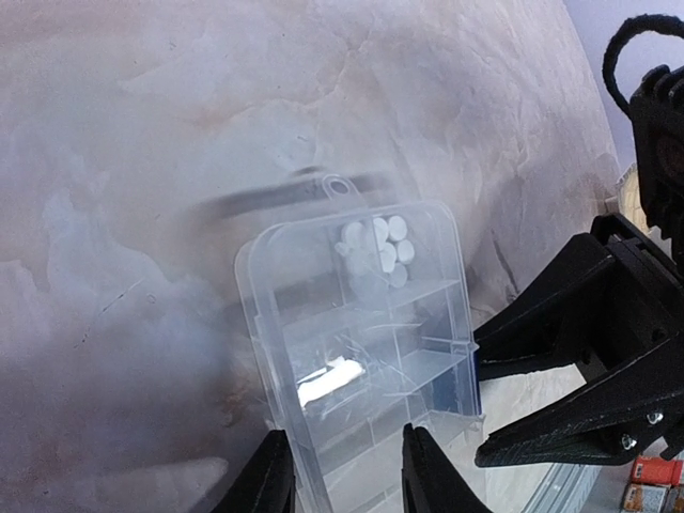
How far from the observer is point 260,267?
97 mm

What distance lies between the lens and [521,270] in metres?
0.19

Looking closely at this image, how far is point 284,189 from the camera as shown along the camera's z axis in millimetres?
104

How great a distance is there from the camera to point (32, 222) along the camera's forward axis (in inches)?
2.49

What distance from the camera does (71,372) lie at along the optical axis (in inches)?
2.61

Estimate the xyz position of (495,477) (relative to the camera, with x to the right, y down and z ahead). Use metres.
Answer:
(0.080, 0.116, 0.165)

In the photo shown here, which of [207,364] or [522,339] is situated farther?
[522,339]

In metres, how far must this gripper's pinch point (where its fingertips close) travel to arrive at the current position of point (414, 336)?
0.05

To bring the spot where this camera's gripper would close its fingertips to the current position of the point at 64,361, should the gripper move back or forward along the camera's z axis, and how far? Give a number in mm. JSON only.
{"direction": "back", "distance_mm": 29}

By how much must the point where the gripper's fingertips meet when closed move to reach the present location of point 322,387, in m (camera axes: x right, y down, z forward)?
(-0.007, -0.013, 0.011)

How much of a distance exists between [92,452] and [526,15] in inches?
15.41

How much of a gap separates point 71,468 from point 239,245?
0.07 m

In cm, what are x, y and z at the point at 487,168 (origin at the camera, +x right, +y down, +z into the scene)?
(7.1, -4.4, 17.4)

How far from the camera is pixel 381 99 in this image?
131 mm

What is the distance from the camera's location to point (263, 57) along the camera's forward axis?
0.10 meters

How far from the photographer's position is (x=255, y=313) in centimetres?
9.6

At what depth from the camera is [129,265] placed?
7.7cm

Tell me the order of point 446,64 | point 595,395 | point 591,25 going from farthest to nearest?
point 591,25
point 446,64
point 595,395

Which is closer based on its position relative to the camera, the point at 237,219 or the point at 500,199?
the point at 237,219

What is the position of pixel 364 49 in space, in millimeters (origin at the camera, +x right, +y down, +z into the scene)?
(8, -79, 129)

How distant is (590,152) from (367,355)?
34.8 centimetres

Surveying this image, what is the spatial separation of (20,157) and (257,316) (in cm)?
7.2

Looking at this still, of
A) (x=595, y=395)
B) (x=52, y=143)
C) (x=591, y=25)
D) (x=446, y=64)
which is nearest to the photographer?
(x=52, y=143)

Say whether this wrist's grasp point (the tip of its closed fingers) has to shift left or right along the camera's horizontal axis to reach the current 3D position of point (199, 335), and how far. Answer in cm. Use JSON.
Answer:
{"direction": "left", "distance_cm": 3.6}

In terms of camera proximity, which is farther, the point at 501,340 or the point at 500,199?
the point at 500,199

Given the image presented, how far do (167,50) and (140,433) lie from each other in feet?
0.32

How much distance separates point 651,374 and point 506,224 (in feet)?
0.36
